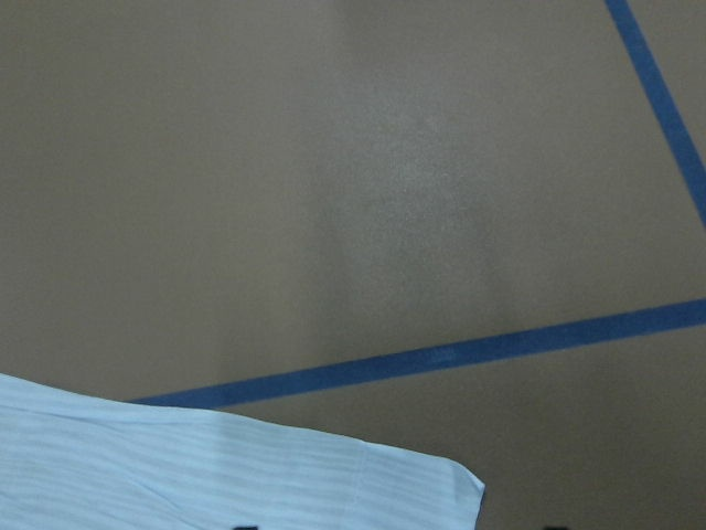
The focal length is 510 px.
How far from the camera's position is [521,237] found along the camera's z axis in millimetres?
225

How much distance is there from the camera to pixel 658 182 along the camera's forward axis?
22.2 centimetres

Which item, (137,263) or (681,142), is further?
(137,263)

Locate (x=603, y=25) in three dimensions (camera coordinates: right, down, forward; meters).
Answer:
(0.126, -0.119, 0.256)

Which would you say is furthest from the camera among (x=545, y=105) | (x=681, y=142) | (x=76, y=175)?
(x=76, y=175)

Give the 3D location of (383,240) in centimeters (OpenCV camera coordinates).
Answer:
(1.3, -1.1, 23.8)

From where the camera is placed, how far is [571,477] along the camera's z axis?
189 millimetres

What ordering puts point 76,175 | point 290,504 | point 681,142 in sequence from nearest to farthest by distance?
point 290,504 → point 681,142 → point 76,175

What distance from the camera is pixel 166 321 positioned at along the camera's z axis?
24.4 cm

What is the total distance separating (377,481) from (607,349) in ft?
0.343

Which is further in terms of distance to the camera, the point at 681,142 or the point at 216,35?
the point at 216,35

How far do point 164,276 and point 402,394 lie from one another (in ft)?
0.428

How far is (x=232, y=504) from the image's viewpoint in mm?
207

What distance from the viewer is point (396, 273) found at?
23.0 cm

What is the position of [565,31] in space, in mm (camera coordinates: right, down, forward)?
(107, -118, 259)

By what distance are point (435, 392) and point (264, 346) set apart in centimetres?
7.8

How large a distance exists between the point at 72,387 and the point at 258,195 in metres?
0.127

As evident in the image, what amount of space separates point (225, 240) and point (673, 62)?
232 mm

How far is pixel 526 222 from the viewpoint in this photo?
227mm

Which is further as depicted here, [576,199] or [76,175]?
[76,175]

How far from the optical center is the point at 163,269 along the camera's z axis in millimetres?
255

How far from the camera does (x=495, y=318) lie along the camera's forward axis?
21.5 cm

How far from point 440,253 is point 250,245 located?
92 mm
